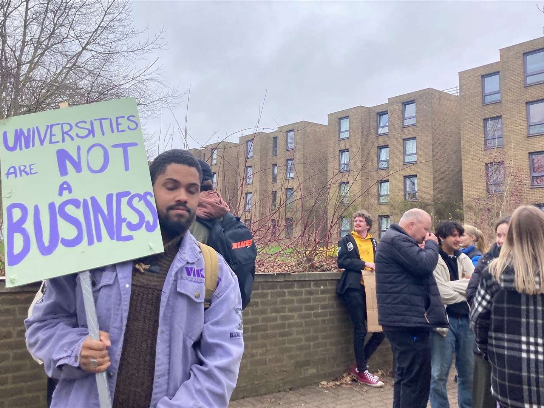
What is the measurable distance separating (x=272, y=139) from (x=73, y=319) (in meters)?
37.2

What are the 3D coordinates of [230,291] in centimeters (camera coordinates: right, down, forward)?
(-17, 37, 191)

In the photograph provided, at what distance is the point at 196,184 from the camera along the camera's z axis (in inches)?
76.8

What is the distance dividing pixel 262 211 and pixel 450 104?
95.9 feet

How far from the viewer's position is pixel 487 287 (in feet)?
9.26

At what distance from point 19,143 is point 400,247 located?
3134 millimetres

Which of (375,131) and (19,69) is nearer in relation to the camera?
(19,69)

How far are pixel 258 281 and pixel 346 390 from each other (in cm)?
184

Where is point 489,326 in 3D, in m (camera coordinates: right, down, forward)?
(1.36, 0.77, 2.83)

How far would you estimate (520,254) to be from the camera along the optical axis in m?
2.63

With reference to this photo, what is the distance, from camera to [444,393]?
4306 mm

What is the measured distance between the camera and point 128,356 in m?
1.68

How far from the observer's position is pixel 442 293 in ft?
14.4

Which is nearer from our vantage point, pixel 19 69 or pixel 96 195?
pixel 96 195

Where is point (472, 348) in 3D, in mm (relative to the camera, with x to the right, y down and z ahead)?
(1962, 1414, 4431)

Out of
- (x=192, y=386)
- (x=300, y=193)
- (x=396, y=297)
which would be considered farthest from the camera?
(x=300, y=193)

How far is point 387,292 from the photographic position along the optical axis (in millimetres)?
4044

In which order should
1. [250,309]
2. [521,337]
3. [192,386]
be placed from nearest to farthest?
[192,386]
[521,337]
[250,309]

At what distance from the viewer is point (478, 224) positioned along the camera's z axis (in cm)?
2206

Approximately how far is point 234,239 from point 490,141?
1085 inches

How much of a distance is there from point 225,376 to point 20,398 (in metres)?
2.97

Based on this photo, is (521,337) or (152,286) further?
(521,337)

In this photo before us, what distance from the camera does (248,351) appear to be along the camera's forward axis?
5.25m
